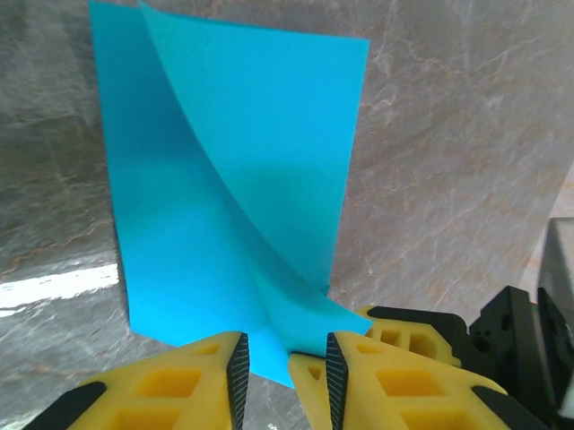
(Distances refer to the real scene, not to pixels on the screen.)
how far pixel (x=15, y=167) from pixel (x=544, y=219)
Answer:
The distance is about 24.6 inches.
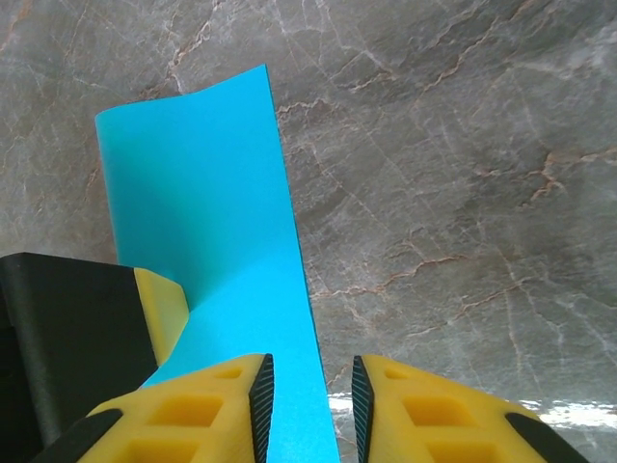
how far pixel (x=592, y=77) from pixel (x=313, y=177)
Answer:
The distance is about 3.4 inches.
